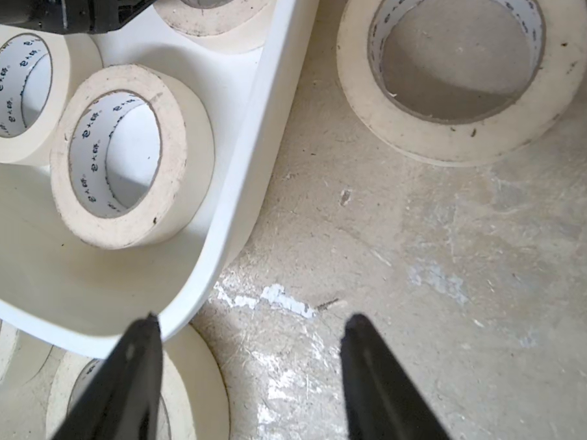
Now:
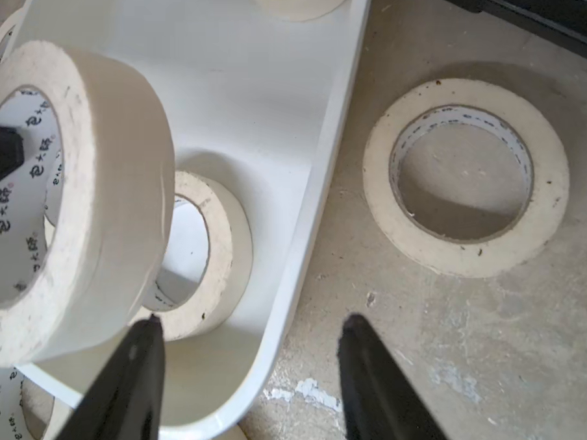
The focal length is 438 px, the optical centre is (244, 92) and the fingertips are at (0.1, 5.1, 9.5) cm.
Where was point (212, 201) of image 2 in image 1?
[164, 95]
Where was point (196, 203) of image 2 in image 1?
[147, 98]
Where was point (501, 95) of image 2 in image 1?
out of view
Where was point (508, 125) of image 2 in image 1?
out of view
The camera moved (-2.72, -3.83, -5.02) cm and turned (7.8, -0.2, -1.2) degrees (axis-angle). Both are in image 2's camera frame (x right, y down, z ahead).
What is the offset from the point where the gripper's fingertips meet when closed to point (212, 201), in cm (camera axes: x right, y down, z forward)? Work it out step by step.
Match in image 1: (164, 95)
Lens distortion: small
Without the rotation = (164, 95) rotated by (-7.8, 0.2, 1.2) degrees = (164, 153)
Disparity in x = 164 - 212 = -48 px
Pixels from centre = 164 - 244 = -80 px
Depth = (focal length * move right - pixels from centre * move ahead) / disparity = (438 * (-2.72) - (-80) * (-5.02)) / (-48) = (-1191.36 - 401.6) / (-48) = -1592.96 / (-48) = 33.2 cm
Right of the camera ≈ -2.5 cm
Down from the camera ≈ 7.7 cm
Offset = (right, down, depth) - fingertips = (-2.5, 7.7, 33.2) - (0.1, 5.1, 9.5) = (-2.6, 2.6, 23.7) cm
Would the fingertips close on that exact spot? no
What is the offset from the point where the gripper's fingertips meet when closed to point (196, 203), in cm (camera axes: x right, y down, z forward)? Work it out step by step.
Match in image 1: (147, 98)
Lens distortion: small
Without the rotation = (147, 98) rotated by (-7.8, 0.2, 1.2) degrees = (147, 156)
Disparity in x = 147 - 196 = -49 px
Pixels from centre = 147 - 244 = -97 px
Depth = (focal length * move right - pixels from centre * move ahead) / disparity = (438 * (-2.72) - (-97) * (-5.02)) / (-49) = (-1191.36 - 486.94) / (-49) = -1678.3 / (-49) = 34.3 cm
Right of the camera ≈ -3.8 cm
Down from the camera ≈ 8.1 cm
Offset = (right, down, depth) - fingertips = (-3.8, 8.1, 34.3) - (0.1, 5.1, 9.5) = (-3.9, 3.0, 24.8) cm
Would the fingertips close on that exact spot? no
